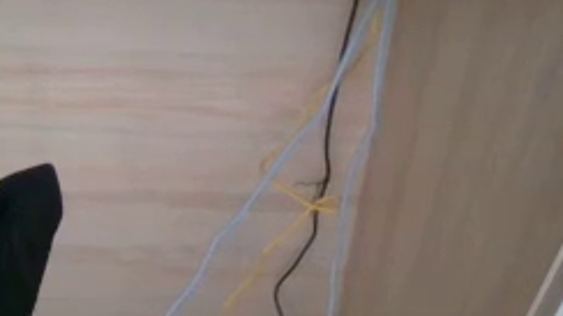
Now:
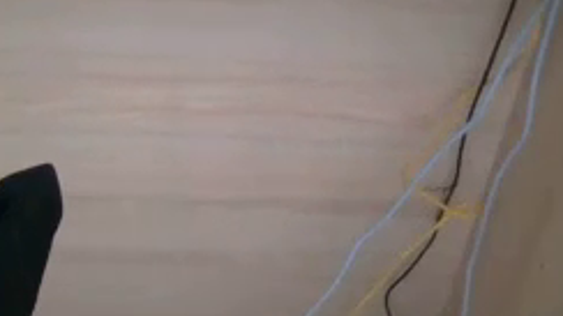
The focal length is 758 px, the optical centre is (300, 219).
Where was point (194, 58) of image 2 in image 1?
[43, 49]
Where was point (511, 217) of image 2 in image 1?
[373, 212]
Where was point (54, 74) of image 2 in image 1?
out of view
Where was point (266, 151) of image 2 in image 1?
[132, 143]
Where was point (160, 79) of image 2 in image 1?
[12, 70]
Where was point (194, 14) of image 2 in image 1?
[36, 5]
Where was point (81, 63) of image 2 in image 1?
out of view
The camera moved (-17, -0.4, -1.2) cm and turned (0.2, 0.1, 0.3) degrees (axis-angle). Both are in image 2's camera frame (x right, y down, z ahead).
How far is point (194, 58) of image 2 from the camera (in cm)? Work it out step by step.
In image 1: (43, 49)
Lens distortion: small
With the camera's turn undone = (43, 49) rotated by (-0.2, -0.1, -0.3) degrees = (41, 53)
Parallax in x = 41 - 194 = -153 px
Pixels from centre = 41 - 300 = -259 px
Depth = (focal length * move right - pixels from centre * move ahead) / parallax = (758 * (-17) - (-259) * (-1.2)) / (-153) = (-12886 - 310.8) / (-153) = -13196.8 / (-153) = 86.3 cm
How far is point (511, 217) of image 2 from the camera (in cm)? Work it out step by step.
In image 1: (373, 212)
Lens distortion: small
With the camera's turn undone = (373, 212) rotated by (-0.2, -0.1, -0.3) degrees = (372, 214)
Parallax in x = 372 - 511 = -139 px
Pixels from centre = 372 - 300 = 72 px
Depth = (focal length * move right - pixels from centre * move ahead) / parallax = (758 * (-17) - 72 * (-1.2)) / (-139) = (-12886 - (-86.4)) / (-139) = -12799.6 / (-139) = 92.1 cm
